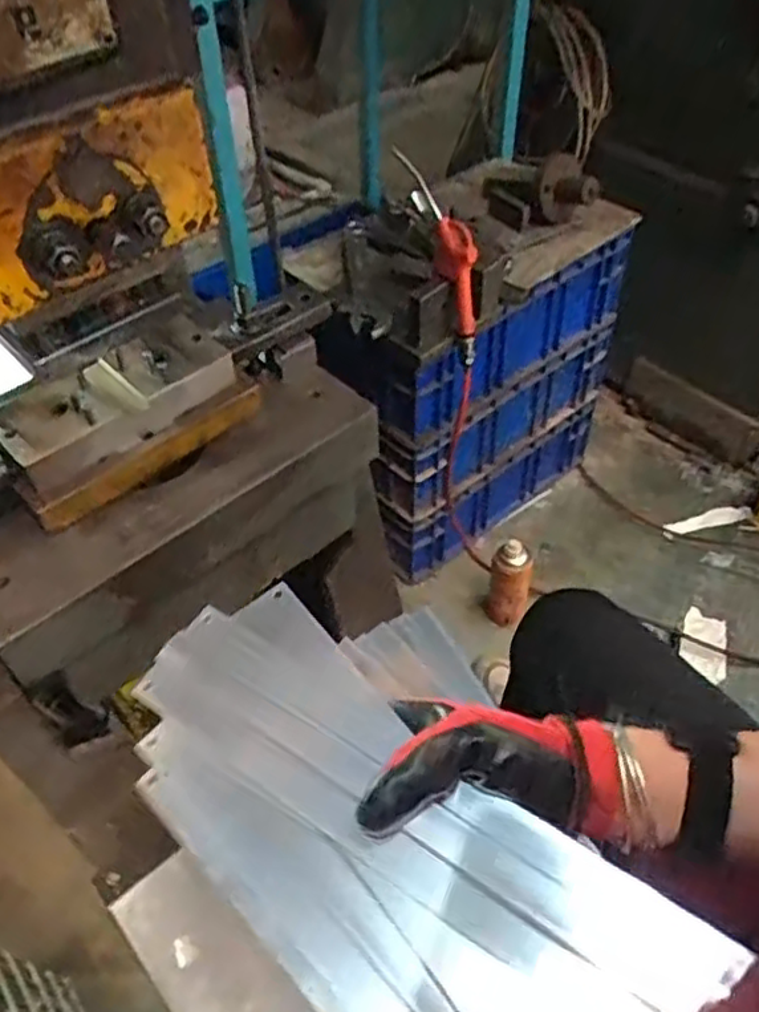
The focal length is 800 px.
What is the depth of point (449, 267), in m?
0.977
